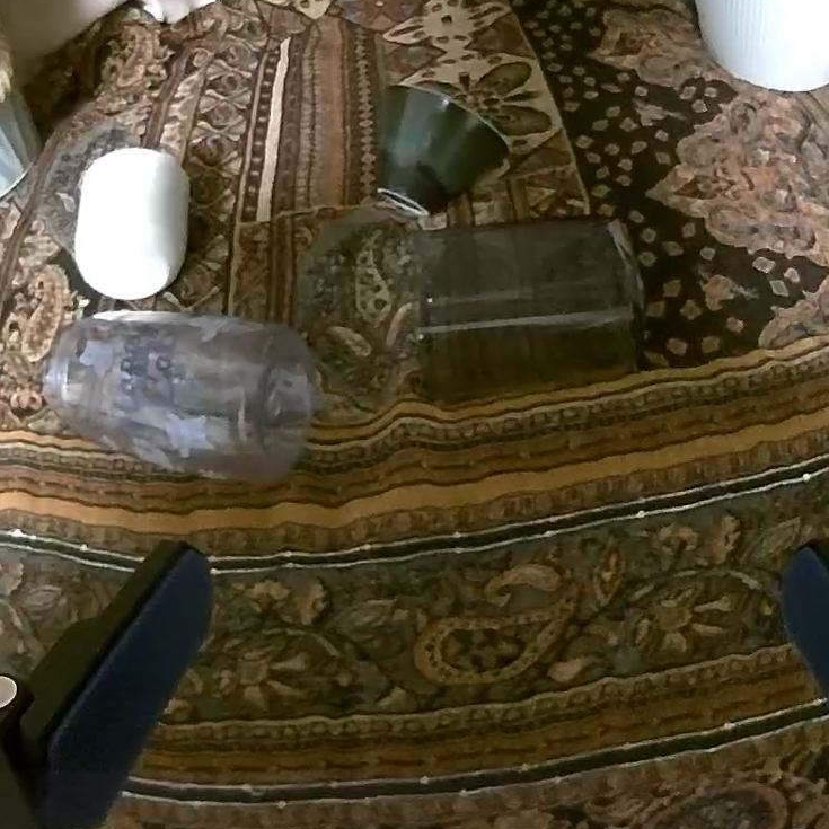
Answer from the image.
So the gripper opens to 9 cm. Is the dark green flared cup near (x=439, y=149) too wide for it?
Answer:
No
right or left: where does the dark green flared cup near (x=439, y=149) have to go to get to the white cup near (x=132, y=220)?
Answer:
Left
